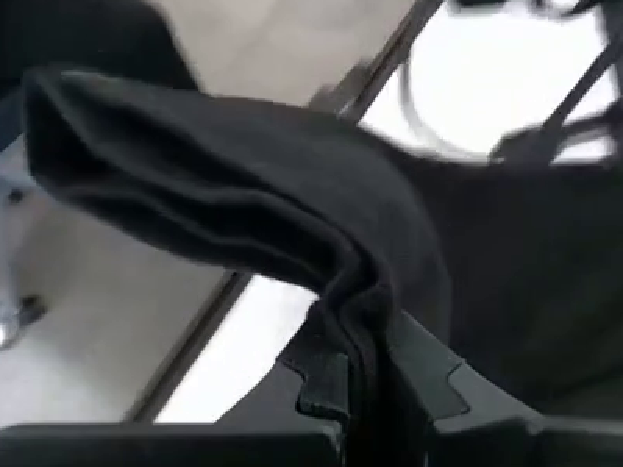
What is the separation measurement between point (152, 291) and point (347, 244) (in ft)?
3.594

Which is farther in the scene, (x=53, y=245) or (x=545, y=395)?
(x=53, y=245)

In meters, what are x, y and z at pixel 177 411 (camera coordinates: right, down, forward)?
(-0.091, 0.120, 0.339)

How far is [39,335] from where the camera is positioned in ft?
3.646

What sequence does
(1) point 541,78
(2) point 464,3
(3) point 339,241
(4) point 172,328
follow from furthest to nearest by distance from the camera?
(4) point 172,328 → (1) point 541,78 → (2) point 464,3 → (3) point 339,241

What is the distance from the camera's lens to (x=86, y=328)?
3.639 feet

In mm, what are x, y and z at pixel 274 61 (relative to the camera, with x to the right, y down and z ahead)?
(-102, -464, 1365)

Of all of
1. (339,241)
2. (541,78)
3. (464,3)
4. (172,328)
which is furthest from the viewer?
(172,328)

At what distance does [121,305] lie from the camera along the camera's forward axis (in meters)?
1.123

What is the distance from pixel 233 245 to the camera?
0.399ft

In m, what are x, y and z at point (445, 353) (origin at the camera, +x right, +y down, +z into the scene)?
(0.020, 0.018, 0.078)

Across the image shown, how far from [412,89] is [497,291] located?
0.187m

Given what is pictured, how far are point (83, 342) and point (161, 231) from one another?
1.106 m

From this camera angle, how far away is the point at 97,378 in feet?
3.509

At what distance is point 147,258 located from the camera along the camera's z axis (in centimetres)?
115.9

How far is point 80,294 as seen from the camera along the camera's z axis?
3.735ft

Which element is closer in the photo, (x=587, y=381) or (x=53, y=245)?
(x=587, y=381)

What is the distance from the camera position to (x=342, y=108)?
0.365 meters

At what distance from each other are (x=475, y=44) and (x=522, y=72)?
1.86 inches

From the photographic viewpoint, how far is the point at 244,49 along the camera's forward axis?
4.558 feet

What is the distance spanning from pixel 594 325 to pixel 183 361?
10.91 inches

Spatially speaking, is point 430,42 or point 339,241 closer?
point 339,241

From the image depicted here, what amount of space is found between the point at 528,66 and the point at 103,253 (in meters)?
1.016
